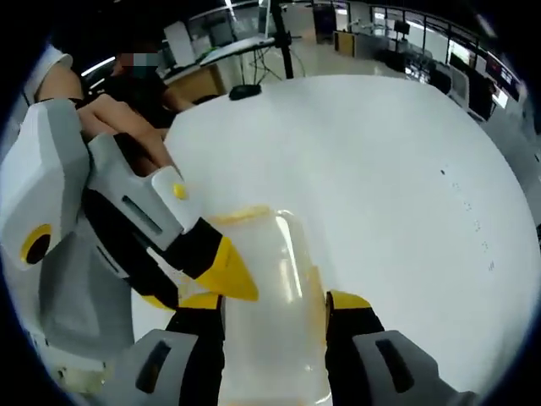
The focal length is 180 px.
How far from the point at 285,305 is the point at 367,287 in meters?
0.09

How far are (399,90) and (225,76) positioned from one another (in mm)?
1486

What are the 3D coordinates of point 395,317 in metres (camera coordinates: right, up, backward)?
(0.139, -0.125, -0.139)

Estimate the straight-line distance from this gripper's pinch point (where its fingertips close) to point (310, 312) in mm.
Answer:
74

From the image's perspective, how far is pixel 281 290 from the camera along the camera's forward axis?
7.21 inches

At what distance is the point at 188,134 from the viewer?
394 mm

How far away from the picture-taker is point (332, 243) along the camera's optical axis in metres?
0.20

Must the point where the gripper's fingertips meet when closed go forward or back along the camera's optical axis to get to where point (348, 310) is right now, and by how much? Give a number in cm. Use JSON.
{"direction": "back", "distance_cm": 5.2}

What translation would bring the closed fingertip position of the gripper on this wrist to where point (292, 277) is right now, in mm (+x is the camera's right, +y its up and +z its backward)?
(11, -22, -61)

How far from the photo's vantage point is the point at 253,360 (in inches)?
5.63

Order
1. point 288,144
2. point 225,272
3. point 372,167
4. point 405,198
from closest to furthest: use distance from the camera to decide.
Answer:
point 225,272 < point 405,198 < point 372,167 < point 288,144

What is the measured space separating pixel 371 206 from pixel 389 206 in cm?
2.9

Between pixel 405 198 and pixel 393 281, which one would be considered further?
pixel 405 198

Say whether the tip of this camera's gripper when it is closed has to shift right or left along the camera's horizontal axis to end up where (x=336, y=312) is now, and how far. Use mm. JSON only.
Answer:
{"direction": "right", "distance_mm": 21}

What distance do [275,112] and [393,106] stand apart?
1.069ft

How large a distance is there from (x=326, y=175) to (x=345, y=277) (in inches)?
5.80

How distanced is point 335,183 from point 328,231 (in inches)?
2.98

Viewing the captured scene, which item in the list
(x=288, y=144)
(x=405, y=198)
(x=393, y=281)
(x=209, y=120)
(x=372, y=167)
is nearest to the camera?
(x=393, y=281)

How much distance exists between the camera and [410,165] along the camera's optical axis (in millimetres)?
240

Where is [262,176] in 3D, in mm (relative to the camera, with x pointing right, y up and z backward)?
(-16, 48, -272)

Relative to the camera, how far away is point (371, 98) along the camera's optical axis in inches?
14.59

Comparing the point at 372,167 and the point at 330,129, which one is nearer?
the point at 372,167

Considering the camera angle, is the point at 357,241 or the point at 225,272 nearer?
the point at 225,272

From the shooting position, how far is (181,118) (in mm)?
471

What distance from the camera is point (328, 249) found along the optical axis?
0.20 meters

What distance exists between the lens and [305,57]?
2.40m

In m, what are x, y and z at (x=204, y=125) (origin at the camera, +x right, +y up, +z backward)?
(-0.178, 0.211, -0.402)
